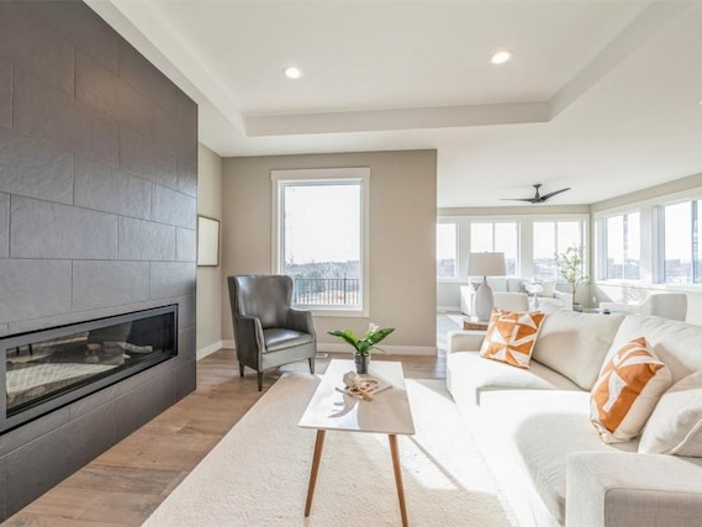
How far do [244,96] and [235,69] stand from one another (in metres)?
0.47

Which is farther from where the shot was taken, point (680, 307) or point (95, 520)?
point (680, 307)

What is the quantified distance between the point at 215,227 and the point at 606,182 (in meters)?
6.53

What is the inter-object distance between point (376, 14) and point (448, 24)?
1.64ft

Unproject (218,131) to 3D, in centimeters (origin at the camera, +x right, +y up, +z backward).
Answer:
(-142, 141, -356)

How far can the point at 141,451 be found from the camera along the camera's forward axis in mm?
1980

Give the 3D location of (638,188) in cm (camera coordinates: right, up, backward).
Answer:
(543, 143, -659)

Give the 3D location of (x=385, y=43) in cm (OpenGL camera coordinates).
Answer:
(25, 162, -251)

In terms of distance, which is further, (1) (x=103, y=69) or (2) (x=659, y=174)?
(2) (x=659, y=174)

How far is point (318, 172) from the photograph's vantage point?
170 inches

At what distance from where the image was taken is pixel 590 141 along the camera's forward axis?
401 centimetres

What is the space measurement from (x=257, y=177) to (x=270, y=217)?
0.57 meters

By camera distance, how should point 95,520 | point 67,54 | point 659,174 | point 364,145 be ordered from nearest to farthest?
point 95,520 → point 67,54 → point 364,145 → point 659,174

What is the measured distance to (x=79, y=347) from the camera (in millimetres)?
1874

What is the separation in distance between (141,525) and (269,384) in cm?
167

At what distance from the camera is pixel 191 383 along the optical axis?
2.87m

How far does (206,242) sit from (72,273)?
225cm

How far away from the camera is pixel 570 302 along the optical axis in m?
6.37

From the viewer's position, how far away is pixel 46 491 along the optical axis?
1604mm

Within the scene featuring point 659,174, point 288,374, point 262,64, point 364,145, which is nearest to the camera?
point 262,64

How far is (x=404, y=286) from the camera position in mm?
4222

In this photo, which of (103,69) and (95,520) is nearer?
(95,520)

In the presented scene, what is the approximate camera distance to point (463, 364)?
2.46 meters
